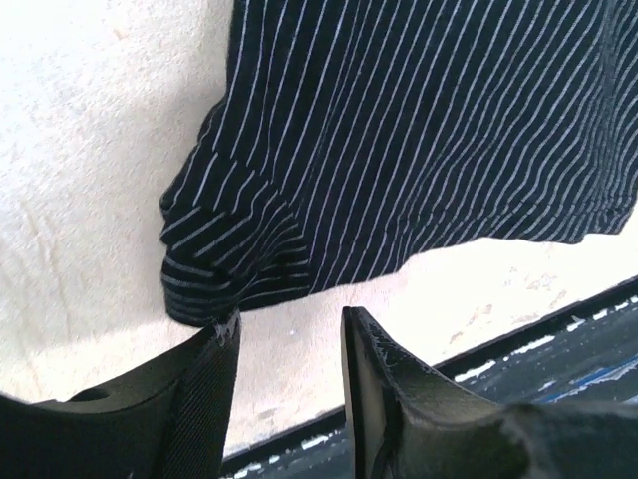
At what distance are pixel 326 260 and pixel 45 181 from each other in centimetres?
8.9

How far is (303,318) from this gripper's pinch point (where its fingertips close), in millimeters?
30

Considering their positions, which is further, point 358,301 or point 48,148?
point 358,301

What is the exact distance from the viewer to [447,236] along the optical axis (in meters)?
0.17

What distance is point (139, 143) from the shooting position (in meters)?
0.12

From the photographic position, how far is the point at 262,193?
131 millimetres

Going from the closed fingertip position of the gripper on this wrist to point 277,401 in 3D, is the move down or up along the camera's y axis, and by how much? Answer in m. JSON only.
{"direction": "down", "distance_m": 0.049}

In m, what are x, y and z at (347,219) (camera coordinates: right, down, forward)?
(0.010, -0.007, 0.149)

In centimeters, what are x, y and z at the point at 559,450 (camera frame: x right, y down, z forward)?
(1.8, 1.5, 3.1)

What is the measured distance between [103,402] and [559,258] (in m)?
0.22

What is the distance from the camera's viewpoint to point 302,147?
131 millimetres

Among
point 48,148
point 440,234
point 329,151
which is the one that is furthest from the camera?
point 440,234

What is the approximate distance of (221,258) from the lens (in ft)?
0.42

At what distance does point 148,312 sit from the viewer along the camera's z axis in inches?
5.90

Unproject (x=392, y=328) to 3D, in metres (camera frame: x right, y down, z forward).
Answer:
(0.034, 0.041, 0.199)

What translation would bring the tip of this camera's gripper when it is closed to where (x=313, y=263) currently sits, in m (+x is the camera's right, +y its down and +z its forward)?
(0.005, -0.018, 0.005)

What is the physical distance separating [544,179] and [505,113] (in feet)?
0.11

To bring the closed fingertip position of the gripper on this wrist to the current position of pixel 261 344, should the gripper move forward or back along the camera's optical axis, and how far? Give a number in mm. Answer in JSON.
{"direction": "forward", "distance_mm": 28}

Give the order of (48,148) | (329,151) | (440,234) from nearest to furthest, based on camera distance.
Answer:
1. (48,148)
2. (329,151)
3. (440,234)

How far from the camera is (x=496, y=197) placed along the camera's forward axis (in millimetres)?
163

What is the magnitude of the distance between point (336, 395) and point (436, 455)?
0.17 metres

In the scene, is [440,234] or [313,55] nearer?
[313,55]

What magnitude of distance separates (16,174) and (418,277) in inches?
5.84

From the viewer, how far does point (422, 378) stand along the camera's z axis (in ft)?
0.28

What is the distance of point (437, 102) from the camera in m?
0.14

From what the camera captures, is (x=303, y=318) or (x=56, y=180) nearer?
(x=56, y=180)
